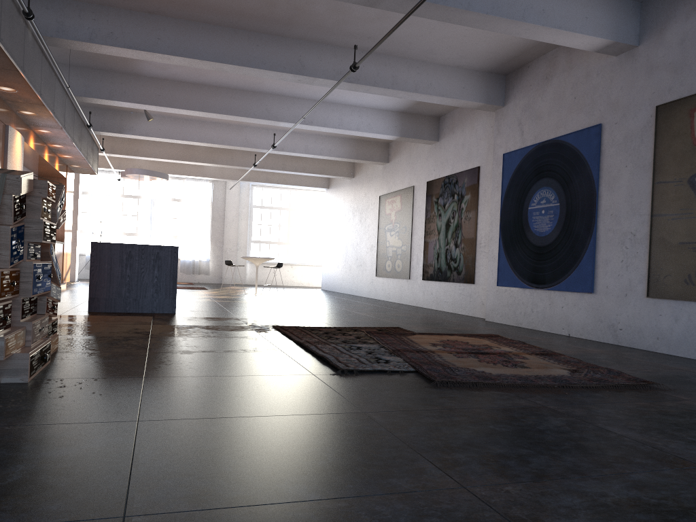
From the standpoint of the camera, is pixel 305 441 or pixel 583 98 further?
pixel 583 98

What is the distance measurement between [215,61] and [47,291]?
15.8ft

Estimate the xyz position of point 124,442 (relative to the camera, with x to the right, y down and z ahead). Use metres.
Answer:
(-1.01, 0.68, 2.45)

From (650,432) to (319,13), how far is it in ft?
21.4

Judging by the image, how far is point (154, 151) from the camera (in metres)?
16.1

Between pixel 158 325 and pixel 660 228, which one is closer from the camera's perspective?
pixel 660 228

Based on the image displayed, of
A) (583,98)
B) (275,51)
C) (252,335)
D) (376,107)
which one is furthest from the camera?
(376,107)

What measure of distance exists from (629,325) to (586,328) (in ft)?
2.42

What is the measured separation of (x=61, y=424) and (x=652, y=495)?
95.5 inches

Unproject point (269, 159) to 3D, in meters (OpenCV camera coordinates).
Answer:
(-2.96, -3.26, 17.08)

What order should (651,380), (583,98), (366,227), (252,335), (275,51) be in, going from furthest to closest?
(366,227) → (275,51) → (583,98) → (252,335) → (651,380)

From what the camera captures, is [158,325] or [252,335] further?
[158,325]

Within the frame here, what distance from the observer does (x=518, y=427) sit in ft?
9.79

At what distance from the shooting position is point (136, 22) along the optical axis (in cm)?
783

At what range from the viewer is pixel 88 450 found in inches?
91.5

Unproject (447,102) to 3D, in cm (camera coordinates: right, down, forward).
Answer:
(117, -273, 957)

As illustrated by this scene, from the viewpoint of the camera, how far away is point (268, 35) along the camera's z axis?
27.6 feet

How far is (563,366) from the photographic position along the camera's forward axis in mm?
4955

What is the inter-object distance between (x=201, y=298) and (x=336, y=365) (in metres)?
8.56

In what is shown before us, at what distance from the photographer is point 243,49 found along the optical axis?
8287 millimetres

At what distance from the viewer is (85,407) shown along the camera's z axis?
2.98m

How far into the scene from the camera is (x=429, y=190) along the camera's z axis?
12.8 metres

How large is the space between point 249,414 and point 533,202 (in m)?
6.70
